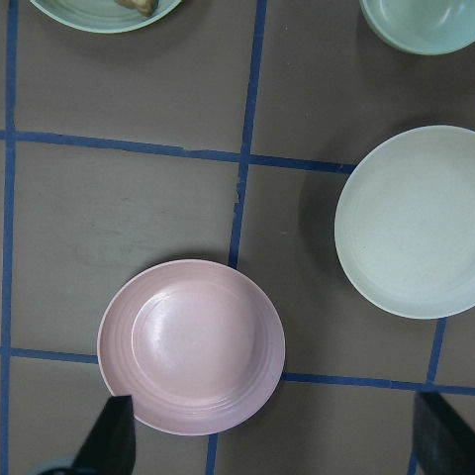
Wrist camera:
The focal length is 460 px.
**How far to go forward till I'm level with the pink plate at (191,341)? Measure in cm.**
Roughly 35 cm

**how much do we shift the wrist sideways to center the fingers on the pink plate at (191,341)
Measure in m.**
0.06 m left

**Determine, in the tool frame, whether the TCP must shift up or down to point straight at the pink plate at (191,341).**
Down

